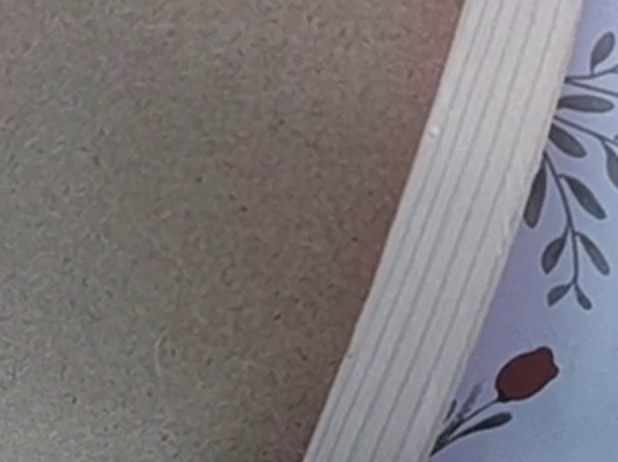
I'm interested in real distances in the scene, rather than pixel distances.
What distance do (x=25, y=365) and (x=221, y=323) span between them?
0.04m

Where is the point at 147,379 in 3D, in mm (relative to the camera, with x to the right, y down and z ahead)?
(-25, 23, 102)

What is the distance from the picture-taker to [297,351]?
0.10 metres

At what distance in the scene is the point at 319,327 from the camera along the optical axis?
0.10 m

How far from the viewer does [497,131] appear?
0.09 meters

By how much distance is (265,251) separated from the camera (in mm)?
101

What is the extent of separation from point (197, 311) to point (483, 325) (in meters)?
0.04

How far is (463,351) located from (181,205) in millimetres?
47

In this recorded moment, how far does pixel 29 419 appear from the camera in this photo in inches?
4.08

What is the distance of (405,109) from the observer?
0.10m

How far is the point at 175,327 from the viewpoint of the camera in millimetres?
102

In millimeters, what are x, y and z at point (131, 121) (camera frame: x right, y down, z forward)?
(-28, -18, 106)

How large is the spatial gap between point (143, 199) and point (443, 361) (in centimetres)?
5.1

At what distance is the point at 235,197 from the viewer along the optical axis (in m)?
0.10

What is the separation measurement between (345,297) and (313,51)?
0.123 feet

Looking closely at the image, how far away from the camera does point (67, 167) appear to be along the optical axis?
10.7 cm

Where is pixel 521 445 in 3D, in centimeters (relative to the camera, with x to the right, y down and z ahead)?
(3.2, 3.1, 9.5)

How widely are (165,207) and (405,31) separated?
0.150ft
